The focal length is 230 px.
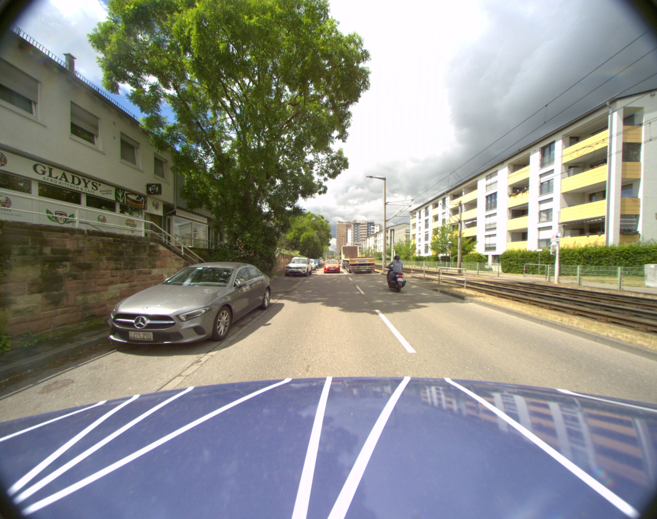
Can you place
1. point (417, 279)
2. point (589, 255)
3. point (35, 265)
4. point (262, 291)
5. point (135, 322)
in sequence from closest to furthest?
point (135, 322) → point (35, 265) → point (262, 291) → point (417, 279) → point (589, 255)

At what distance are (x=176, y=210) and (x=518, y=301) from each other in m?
18.2

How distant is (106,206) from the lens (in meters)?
10.6

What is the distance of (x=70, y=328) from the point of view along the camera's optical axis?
13.8ft

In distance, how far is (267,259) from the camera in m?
14.0

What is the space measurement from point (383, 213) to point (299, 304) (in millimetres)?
17240

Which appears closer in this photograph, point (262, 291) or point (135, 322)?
point (135, 322)

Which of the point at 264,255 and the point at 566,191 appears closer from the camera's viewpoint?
the point at 264,255

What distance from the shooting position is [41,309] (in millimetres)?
3759

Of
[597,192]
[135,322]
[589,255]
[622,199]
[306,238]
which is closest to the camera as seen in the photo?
[135,322]

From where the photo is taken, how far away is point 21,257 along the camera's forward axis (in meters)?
3.53

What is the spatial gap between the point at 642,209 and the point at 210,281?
29.6 metres

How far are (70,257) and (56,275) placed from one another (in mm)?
389

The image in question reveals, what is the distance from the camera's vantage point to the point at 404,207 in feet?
74.3

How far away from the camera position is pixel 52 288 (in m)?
3.93

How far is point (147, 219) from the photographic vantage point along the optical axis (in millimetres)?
13313

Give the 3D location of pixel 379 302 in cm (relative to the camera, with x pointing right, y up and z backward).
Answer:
(173, -143, -805)

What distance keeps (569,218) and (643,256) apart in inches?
343

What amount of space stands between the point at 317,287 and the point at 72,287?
9835mm

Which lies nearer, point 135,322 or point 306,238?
point 135,322

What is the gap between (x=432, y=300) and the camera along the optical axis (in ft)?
26.8

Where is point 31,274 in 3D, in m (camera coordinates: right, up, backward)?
(-4.76, -0.20, -3.69)

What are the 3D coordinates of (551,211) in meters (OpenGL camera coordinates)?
(21.69, 4.88, -22.53)
